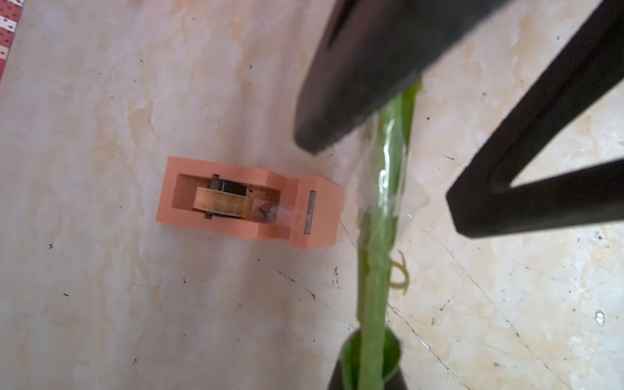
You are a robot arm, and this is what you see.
In camera coordinates, the stems at (384, 181) has a depth of 6.6 cm.
Of the spot at (131, 182) and the tape at (251, 200), the lower depth value goes to the tape at (251, 200).
Ranking the spot at (24, 171) and the spot at (379, 179) by depth, the farther comes out as the spot at (24, 171).
